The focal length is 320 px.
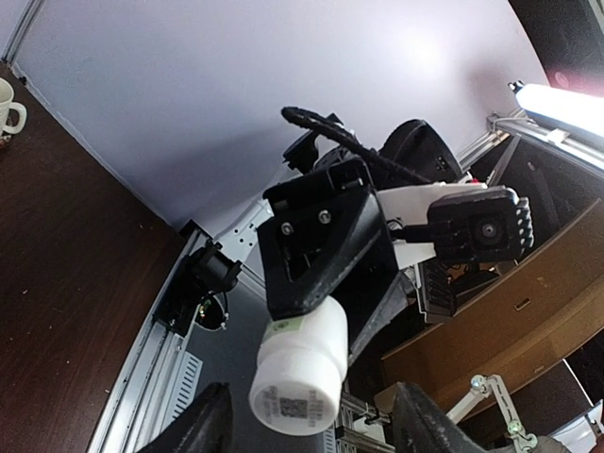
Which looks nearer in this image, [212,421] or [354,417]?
[212,421]

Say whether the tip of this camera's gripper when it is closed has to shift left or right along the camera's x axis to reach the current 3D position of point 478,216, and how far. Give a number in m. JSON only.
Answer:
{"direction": "right", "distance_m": 0.081}

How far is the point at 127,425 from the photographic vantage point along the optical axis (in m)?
0.334

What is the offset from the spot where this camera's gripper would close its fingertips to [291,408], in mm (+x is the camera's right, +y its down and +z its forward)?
(-7, -5, -13)

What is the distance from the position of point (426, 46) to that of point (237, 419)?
0.818m

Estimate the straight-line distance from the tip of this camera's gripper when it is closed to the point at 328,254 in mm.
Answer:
56

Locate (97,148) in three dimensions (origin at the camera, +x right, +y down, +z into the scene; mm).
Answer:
(-523, -213, 640)

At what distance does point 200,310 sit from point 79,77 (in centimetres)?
62.0

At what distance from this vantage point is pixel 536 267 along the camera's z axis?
2.314 m

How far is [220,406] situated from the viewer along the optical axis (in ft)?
0.251

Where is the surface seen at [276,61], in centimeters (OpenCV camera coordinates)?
(-7.1, -35.2, 57.7)

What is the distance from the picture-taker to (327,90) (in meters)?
0.609

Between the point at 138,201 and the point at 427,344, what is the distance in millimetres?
2718

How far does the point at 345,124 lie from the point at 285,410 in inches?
24.95

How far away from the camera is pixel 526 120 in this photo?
518 mm

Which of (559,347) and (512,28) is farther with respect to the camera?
(559,347)

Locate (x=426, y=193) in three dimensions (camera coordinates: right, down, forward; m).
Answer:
(0.066, -0.024, 0.173)

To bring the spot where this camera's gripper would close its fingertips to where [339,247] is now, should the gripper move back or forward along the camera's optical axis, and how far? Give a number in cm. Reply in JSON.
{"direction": "forward", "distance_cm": 3.4}

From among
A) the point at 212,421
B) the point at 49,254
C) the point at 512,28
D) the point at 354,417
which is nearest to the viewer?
the point at 212,421

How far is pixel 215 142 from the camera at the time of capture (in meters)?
0.655

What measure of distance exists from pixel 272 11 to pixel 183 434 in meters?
0.681

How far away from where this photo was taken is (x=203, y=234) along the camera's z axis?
76.7cm

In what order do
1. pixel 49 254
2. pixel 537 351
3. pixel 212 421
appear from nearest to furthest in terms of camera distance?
pixel 212 421 < pixel 49 254 < pixel 537 351

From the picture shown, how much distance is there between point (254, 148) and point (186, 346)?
1.400 ft

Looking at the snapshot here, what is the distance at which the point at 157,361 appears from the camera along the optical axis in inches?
17.56

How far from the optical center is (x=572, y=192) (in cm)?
283.5
